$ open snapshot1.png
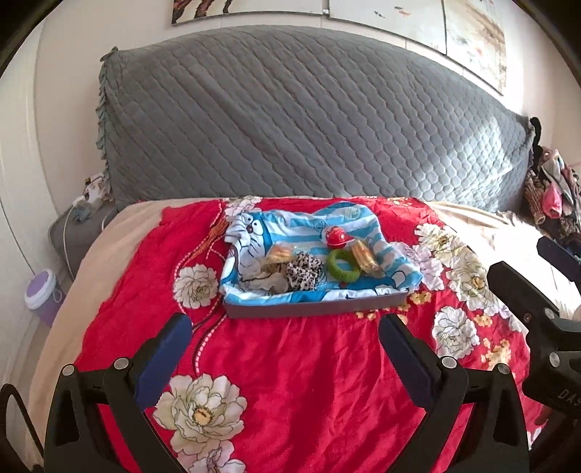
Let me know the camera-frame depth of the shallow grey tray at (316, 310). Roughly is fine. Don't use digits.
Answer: Three hundred thirty-four millimetres
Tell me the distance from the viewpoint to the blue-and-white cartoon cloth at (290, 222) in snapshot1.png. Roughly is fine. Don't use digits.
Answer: Four hundred eighty-eight millimetres
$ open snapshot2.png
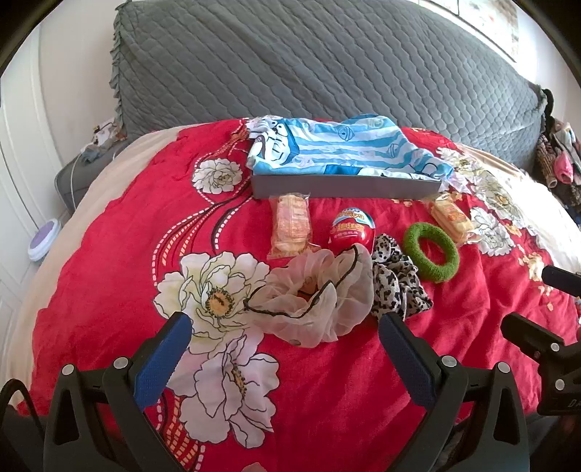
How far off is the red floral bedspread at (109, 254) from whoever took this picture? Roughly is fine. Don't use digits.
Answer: Two hundred thirteen millimetres
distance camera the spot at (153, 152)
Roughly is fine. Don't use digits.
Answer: Four hundred thirty-four millimetres
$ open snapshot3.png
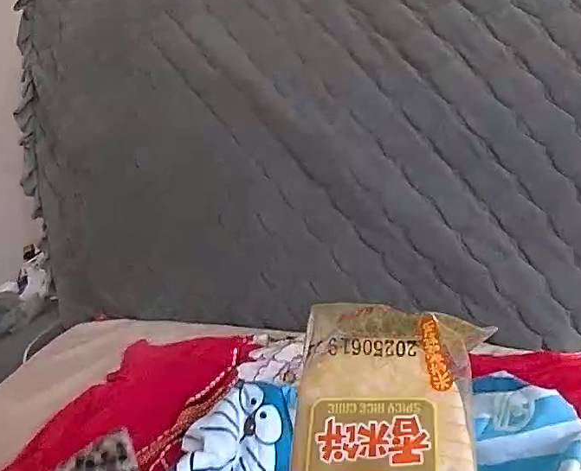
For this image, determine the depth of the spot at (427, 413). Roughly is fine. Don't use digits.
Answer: One hundred two millimetres
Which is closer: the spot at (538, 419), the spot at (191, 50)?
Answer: The spot at (538, 419)
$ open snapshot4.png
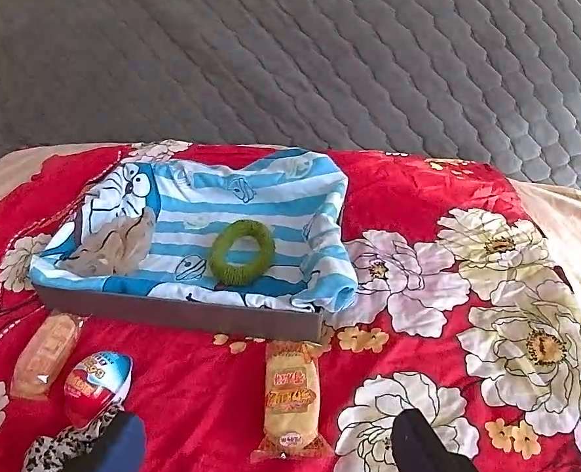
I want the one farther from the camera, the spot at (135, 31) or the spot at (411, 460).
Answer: The spot at (135, 31)
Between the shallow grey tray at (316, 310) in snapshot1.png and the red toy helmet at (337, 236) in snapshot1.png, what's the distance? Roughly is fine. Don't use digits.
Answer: One hundred sixty-four millimetres
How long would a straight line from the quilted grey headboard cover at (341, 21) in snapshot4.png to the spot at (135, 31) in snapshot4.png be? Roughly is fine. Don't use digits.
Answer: Three hundred sixty-eight millimetres
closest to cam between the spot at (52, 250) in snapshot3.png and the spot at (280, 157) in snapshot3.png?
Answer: The spot at (280, 157) in snapshot3.png
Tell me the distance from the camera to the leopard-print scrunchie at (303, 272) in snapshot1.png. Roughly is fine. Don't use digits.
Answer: Three hundred forty-two millimetres
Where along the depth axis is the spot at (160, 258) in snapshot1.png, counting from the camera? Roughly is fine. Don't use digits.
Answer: Four hundred four millimetres
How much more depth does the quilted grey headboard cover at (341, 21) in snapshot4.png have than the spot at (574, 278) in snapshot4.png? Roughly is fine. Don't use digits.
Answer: One hundred ninety-three millimetres
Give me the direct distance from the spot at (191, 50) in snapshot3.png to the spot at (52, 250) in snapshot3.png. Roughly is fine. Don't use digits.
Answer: Four hundred twenty-three millimetres
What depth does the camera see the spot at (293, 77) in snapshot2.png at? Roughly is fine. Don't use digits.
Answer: Five hundred thirty-one millimetres
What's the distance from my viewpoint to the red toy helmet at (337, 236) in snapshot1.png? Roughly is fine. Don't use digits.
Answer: Four hundred thirty-four millimetres
